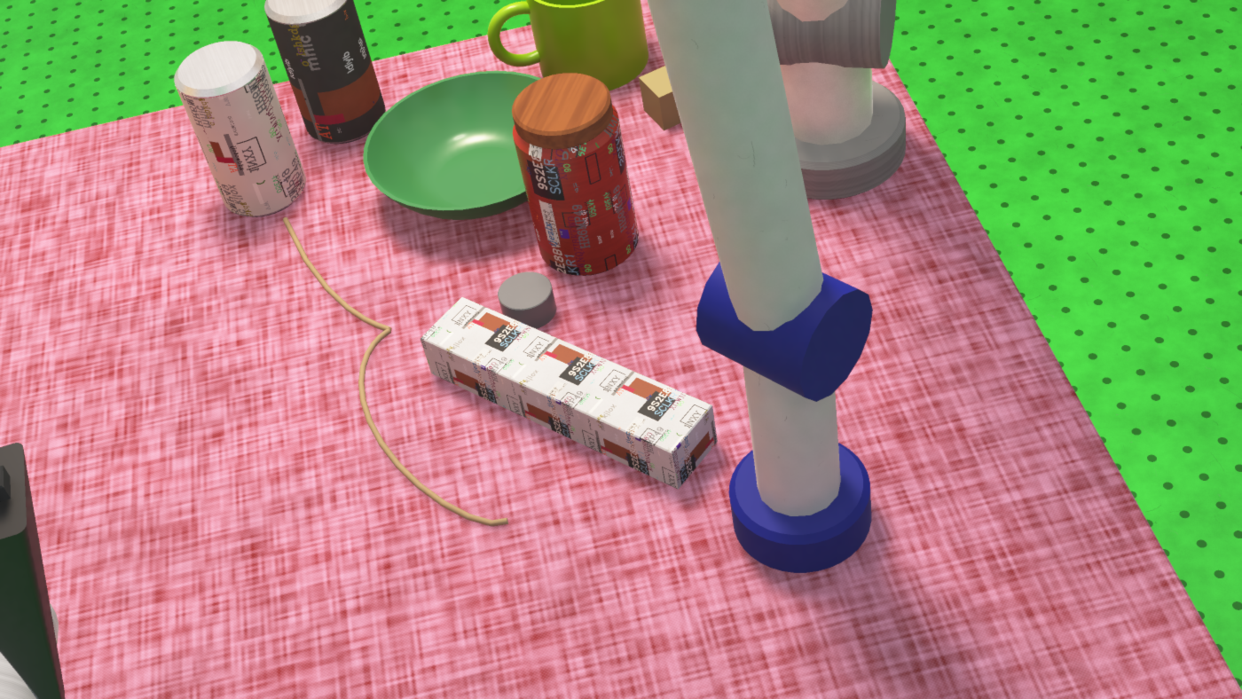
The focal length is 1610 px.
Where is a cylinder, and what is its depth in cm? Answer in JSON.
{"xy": [528, 299], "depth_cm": 109.7}
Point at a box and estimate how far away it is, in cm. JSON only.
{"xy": [571, 391], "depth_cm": 101.1}
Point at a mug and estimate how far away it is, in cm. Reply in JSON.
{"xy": [579, 38], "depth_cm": 124.5}
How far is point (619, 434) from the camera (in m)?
0.988
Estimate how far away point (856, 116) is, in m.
1.135
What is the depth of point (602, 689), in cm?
89.9
